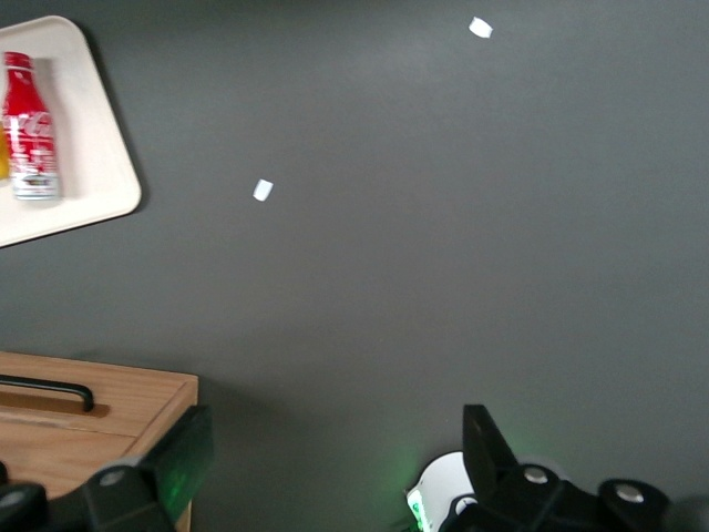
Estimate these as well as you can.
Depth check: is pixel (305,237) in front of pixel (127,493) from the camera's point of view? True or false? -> False.
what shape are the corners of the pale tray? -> rounded
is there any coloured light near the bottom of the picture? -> yes, a green glow
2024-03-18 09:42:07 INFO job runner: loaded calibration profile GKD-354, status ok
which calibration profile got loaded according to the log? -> GKD-354
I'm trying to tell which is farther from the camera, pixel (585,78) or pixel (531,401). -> Pixel (531,401).
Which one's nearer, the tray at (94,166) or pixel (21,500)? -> Pixel (21,500).
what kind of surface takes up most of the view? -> it's a plain, dark grey flat surface.
